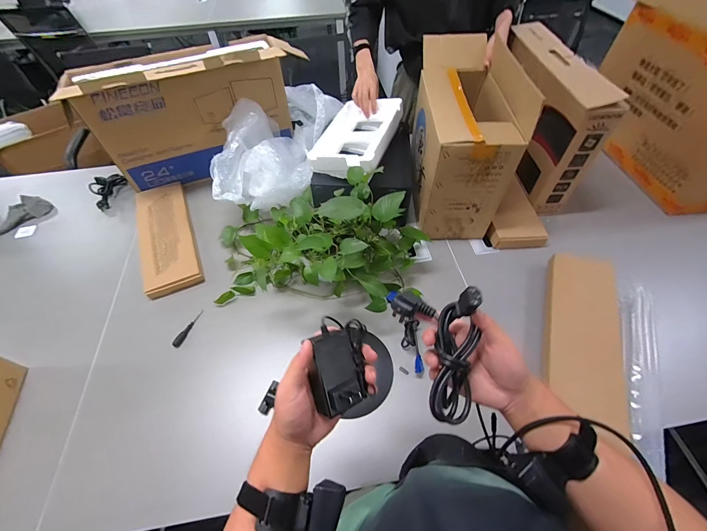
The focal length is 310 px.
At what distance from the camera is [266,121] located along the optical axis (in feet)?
3.382

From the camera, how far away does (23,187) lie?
3.705 ft

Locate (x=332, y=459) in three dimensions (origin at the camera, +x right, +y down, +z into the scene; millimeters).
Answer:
(-47, 427, 684)

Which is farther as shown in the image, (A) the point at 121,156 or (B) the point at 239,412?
(A) the point at 121,156

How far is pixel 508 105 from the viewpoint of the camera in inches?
32.80

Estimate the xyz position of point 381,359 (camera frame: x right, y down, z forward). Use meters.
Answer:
(0.069, 0.231, 0.766)

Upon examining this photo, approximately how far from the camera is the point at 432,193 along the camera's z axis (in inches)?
33.47

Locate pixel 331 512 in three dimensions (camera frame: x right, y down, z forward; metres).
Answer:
(-0.023, 0.259, 0.326)

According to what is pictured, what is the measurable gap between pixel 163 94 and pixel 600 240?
1472 millimetres

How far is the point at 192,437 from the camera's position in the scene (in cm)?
74.3

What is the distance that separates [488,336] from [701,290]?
1.007 m

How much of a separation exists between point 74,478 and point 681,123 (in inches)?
74.55

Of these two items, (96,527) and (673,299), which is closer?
(96,527)

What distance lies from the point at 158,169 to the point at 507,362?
1.204 m

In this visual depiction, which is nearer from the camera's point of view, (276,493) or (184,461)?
(276,493)

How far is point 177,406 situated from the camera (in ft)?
2.489

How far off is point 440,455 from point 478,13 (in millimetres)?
1284

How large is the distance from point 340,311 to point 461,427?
15.45 inches

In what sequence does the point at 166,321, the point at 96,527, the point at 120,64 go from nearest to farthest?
1. the point at 96,527
2. the point at 166,321
3. the point at 120,64

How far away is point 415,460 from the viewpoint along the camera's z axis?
539mm

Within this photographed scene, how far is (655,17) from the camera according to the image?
38.60 inches

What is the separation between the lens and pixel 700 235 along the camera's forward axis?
0.942m

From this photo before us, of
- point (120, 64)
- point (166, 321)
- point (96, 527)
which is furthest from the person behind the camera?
point (120, 64)
